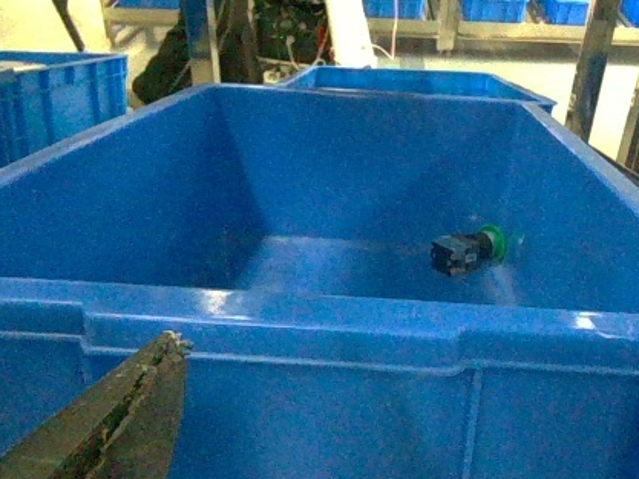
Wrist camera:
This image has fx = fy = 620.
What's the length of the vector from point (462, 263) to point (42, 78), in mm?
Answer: 597
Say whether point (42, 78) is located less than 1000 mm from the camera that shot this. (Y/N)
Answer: Y
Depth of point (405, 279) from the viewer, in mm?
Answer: 609
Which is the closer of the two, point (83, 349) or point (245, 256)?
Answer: point (83, 349)
